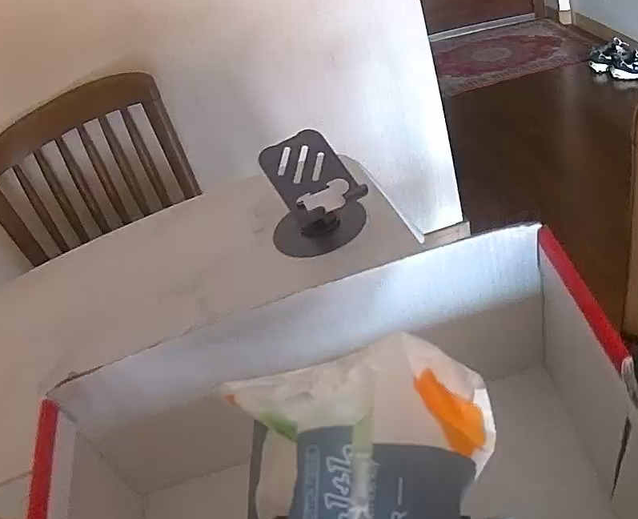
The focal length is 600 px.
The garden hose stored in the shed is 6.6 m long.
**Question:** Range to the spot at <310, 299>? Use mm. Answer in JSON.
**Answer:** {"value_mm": 293}

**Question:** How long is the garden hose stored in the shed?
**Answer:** The garden hose is 6.6 m long.

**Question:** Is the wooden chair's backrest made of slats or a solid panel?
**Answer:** Slats

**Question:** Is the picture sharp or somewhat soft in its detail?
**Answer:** Somewhat soft

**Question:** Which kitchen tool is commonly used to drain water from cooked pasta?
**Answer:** A colander

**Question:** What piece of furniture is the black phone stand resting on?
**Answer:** Table

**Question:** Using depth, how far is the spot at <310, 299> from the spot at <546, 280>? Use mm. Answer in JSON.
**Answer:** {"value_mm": 119}

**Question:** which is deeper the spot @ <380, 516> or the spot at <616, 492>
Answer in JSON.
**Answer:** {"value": "spot at <616, 492>"}

